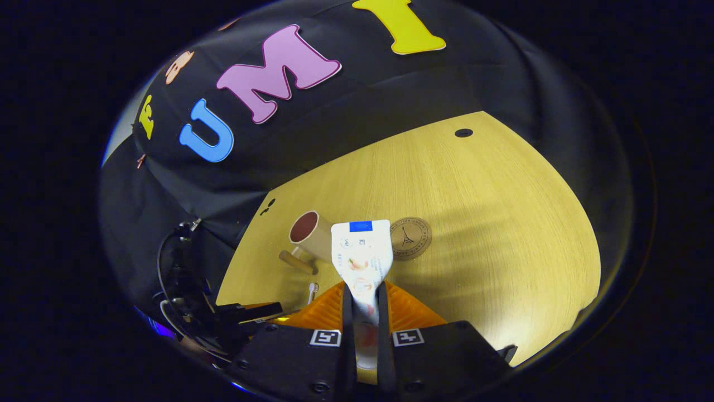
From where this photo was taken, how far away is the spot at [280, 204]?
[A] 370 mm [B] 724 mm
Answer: B
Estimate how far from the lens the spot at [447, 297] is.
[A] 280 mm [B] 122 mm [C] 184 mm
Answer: C
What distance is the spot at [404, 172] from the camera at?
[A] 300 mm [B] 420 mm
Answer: B
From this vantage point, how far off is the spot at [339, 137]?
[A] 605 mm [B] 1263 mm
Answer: A
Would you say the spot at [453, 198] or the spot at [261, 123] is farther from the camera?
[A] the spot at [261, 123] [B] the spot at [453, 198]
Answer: A
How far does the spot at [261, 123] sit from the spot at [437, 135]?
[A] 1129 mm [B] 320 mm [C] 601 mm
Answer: C
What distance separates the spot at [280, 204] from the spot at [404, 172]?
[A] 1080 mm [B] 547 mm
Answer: B
